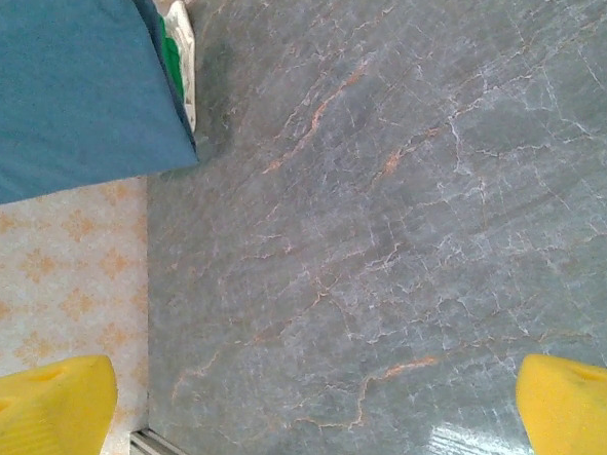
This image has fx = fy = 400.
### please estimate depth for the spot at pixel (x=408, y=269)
The spot at pixel (x=408, y=269) has a depth from the camera of 335 mm.

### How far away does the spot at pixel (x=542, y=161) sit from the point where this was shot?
From the lens, the spot at pixel (x=542, y=161) is about 262 mm away.

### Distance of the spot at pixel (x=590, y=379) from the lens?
As far as I can tell, the spot at pixel (x=590, y=379) is 76 mm from the camera.

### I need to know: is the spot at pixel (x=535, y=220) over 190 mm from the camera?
yes

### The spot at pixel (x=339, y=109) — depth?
Measured from the camera, the spot at pixel (x=339, y=109) is 399 mm away.

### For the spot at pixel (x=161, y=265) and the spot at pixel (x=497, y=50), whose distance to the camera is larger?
Of the pair the spot at pixel (x=161, y=265) and the spot at pixel (x=497, y=50), the one farther out is the spot at pixel (x=161, y=265).

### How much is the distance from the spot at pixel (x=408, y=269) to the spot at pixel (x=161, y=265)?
The distance separating the spot at pixel (x=408, y=269) and the spot at pixel (x=161, y=265) is roughly 485 mm.

